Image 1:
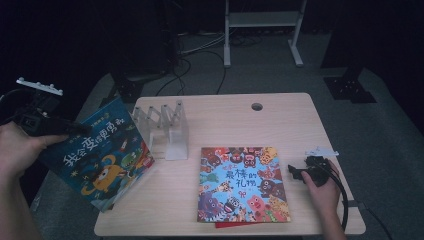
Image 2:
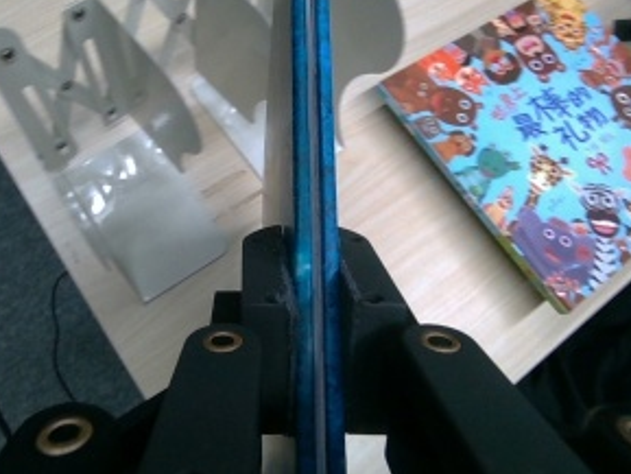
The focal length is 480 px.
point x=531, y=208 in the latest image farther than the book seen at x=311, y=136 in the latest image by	13.6 in.
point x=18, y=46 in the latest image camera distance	10.0 in.
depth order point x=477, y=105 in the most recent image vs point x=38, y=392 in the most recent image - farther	Point x=38, y=392 in the most recent image.
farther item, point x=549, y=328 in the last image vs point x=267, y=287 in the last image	Point x=549, y=328 in the last image.
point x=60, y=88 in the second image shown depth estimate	12.2 in.
